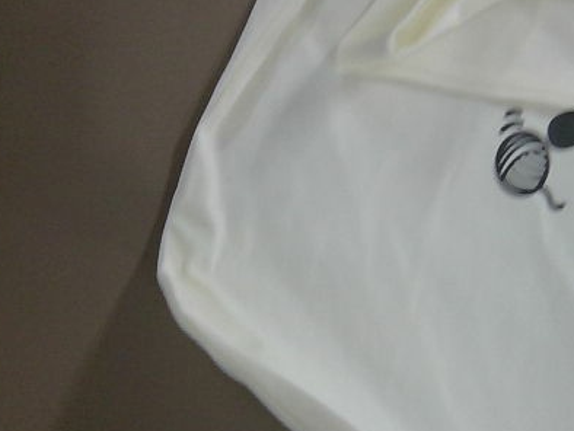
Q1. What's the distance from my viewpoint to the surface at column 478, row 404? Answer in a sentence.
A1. As far as I can tell, the surface at column 478, row 404 is 32.0cm from the camera.

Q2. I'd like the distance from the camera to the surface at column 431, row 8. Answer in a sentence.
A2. The depth of the surface at column 431, row 8 is 30.1cm.

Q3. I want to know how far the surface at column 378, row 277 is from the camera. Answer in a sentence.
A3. Along the camera's viewing axis, the surface at column 378, row 277 is 30.4cm out.

